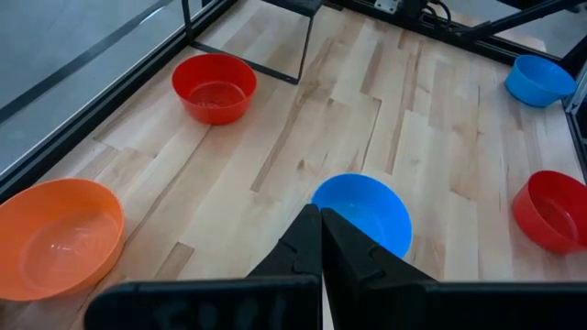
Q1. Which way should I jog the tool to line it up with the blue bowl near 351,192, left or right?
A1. Right.

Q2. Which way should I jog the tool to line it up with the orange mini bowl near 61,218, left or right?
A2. Left.

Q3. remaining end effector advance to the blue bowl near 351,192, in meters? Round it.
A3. Approx. 0.25 m.

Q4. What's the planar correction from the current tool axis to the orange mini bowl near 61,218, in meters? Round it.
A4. Left by 0.27 m; down by 0.11 m.

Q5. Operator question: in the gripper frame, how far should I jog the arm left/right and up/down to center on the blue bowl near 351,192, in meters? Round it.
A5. Right by 0.06 m; down by 0.10 m.

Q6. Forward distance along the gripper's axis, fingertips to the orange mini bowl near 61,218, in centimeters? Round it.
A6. Approx. 18 cm.

